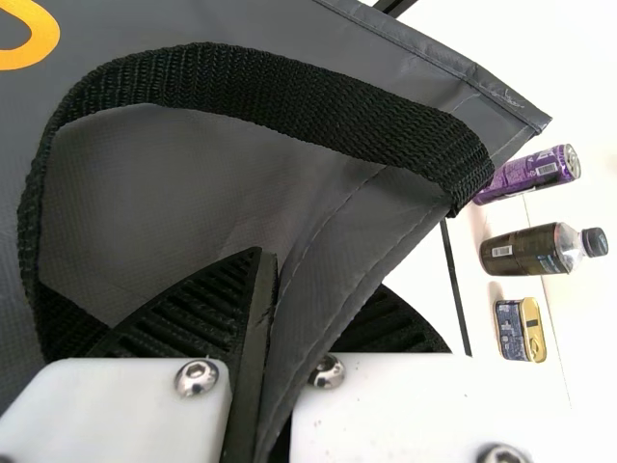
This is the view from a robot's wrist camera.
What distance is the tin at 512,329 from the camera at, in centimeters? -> About 58.7 centimeters
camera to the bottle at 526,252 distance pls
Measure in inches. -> About 22.1 inches
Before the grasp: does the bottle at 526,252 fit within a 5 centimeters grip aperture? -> No
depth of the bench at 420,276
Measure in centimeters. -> About 51.6 centimeters
